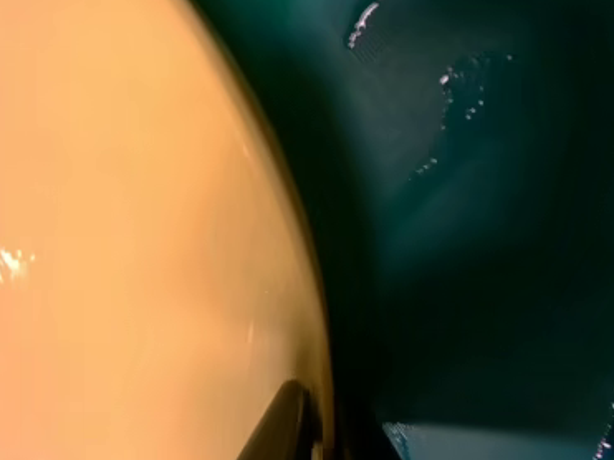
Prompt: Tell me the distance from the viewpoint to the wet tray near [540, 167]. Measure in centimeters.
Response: 7.6 cm.

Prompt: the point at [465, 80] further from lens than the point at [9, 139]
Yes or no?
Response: No.

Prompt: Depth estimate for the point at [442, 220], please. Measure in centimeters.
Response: 8.3 cm.

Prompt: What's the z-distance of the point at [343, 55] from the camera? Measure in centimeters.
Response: 8.0 cm.

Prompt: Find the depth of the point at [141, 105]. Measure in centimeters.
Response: 9.3 cm.

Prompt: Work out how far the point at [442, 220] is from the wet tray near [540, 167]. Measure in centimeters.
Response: 1.6 cm.

